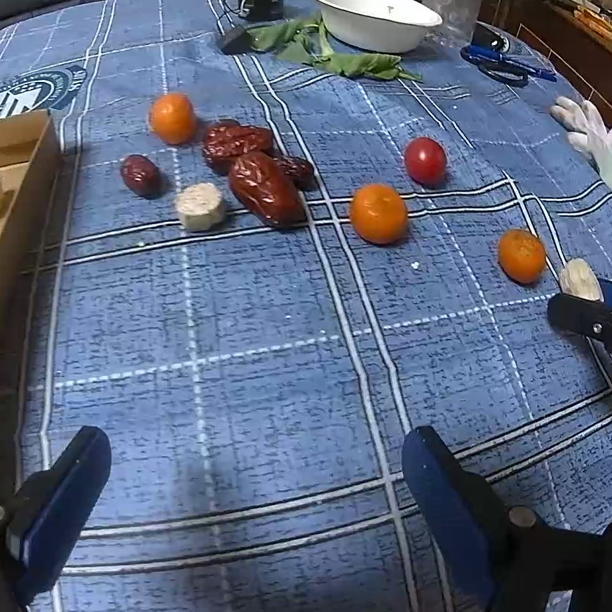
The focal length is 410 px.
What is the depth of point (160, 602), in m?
0.120
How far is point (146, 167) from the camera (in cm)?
21.7
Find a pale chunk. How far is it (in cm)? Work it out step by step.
Location: (200, 205)
Edges: (177, 217), (223, 198)
Span in the image = √((223 - 177)² + (217 - 198)²) = 50 px
Real span ≈ 2.6 cm
Distance from the camera = focal length · real span / span in the image = 410 · 2.6 / 50 = 21.3 cm
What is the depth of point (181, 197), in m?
0.205
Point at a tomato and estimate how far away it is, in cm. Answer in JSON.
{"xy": [425, 160], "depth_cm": 22.2}
